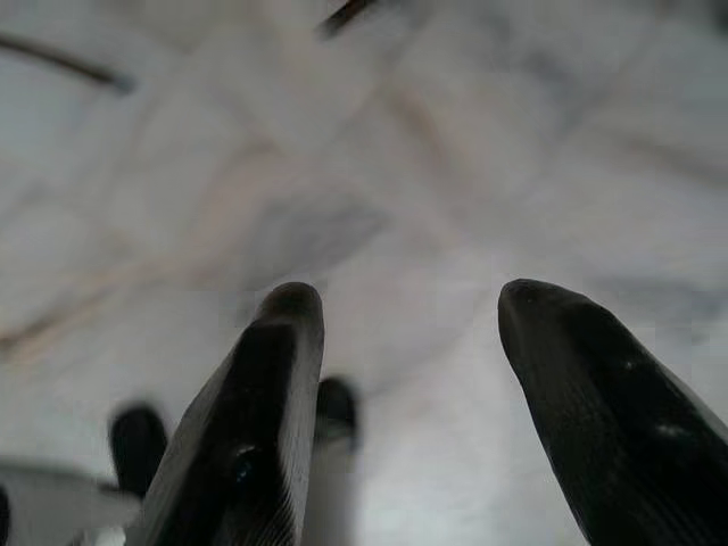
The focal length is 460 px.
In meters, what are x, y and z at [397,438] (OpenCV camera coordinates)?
(0.045, 0.237, 0.640)

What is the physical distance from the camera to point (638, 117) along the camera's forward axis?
81.0cm

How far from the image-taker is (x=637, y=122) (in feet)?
2.655

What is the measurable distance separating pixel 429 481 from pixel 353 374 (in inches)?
7.01

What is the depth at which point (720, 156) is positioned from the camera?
2.652 feet

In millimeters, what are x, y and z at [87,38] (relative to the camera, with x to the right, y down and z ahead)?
(-498, -413, 814)

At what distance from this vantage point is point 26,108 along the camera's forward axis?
31.60 inches

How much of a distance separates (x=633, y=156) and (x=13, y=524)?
0.938 metres

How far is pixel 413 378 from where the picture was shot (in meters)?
0.653

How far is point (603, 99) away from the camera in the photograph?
81.0cm

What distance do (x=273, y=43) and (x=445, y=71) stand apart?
30.6 cm

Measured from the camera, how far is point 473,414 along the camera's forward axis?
0.640 meters

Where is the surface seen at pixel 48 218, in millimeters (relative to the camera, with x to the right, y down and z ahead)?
(-536, -85, 770)

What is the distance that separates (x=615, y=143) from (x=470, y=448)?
0.580 m

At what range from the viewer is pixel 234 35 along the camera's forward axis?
0.806m

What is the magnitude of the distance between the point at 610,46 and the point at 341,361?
2.411 ft

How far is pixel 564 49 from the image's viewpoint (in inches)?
32.14

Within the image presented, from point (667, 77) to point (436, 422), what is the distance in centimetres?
73.6
